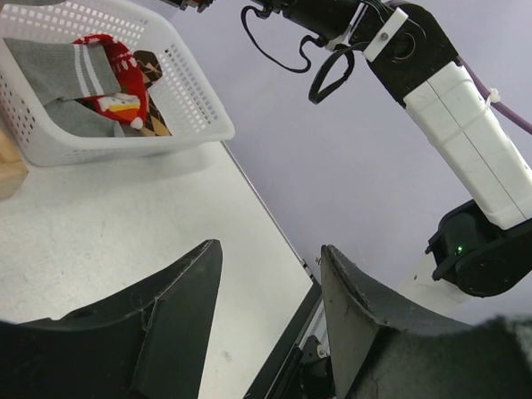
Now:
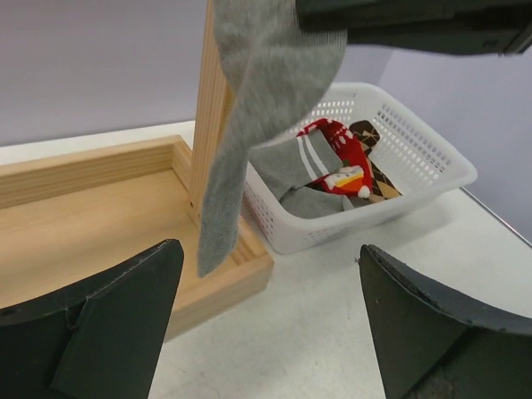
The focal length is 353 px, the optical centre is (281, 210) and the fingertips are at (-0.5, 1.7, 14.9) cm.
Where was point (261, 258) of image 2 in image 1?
[13, 164]
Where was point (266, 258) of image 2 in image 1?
[20, 165]
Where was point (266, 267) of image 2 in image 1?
[17, 175]
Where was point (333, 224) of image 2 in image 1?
[101, 146]
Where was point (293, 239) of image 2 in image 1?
[54, 152]
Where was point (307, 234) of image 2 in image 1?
[71, 151]
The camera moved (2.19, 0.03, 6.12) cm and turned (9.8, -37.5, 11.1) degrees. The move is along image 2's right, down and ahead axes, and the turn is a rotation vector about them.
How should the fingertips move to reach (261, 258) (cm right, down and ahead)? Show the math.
Match in image 1: (13, 164)
Lens distortion: small, but the shift is too small to rely on once the turn is undone
Depth by eye ~ 36.9 cm
Right of the camera = (x - centre x) * depth / focal length = (261 - 281) * 36.9 / 353 = -2.1 cm
Down from the camera = (y - centre y) * depth / focal length = (258 - 210) * 36.9 / 353 = 5.0 cm
From the fingertips = (right, down, depth) - fingertips = (-2.1, 5.0, 36.9) - (-0.5, 1.7, 14.9) = (-1.6, 3.3, 22.0) cm
Between the fingers? no
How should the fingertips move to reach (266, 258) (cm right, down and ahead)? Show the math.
Match in image 1: (20, 165)
Lens distortion: small, but the shift is too small to rely on once the turn is undone
Depth by eye ~ 37.0 cm
Right of the camera = (x - centre x) * depth / focal length = (266 - 281) * 37.0 / 353 = -1.6 cm
Down from the camera = (y - centre y) * depth / focal length = (258 - 210) * 37.0 / 353 = 5.0 cm
From the fingertips = (right, down, depth) - fingertips = (-1.6, 5.0, 37.0) - (-0.5, 1.7, 14.9) = (-1.1, 3.3, 22.1) cm
Between the fingers? no
